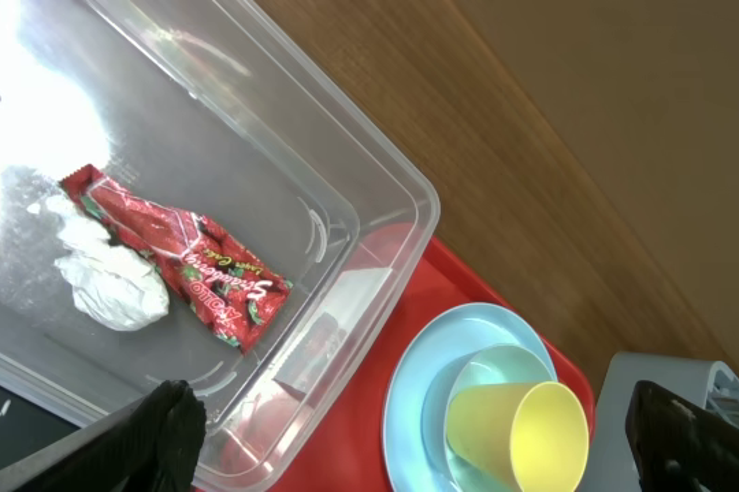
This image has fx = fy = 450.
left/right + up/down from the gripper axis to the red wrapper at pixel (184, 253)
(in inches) 5.4 in to the left; 1.8 in down.
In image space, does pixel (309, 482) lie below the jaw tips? Yes.
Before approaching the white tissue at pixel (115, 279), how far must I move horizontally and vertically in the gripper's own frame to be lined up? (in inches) 6.0 in to the left; 1.6 in down.
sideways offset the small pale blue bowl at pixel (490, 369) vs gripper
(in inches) 2.4 in to the right.
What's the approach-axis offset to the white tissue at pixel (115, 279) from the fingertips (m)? 0.124 m.
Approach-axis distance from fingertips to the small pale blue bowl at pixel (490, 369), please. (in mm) 213 mm.
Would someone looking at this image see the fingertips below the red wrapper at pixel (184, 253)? Yes.
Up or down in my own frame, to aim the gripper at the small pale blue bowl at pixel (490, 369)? Down.
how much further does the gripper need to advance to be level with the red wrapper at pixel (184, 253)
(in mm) 163 mm.
